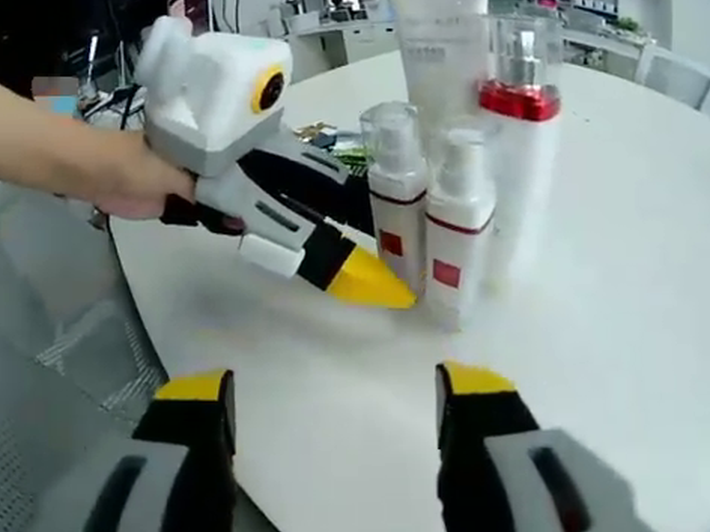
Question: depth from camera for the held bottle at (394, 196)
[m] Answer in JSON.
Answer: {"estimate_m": 0.146}

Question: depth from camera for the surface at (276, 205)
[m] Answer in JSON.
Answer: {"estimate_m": 0.160}

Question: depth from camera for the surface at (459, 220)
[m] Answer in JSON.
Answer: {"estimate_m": 0.127}

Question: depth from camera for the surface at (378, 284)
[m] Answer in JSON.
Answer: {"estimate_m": 0.162}

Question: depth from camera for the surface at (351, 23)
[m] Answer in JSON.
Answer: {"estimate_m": 2.468}

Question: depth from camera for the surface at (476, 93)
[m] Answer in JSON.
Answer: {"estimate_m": 0.139}

